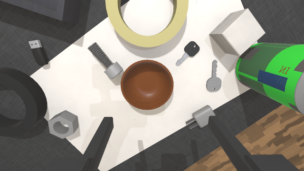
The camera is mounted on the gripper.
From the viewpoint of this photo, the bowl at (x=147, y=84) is 243mm away.
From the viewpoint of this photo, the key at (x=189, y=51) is 230mm away.
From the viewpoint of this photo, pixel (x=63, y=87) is 243mm away.
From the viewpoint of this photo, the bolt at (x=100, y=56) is 213mm away.
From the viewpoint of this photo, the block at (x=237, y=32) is 187mm away.
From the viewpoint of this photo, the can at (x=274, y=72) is 168mm away.
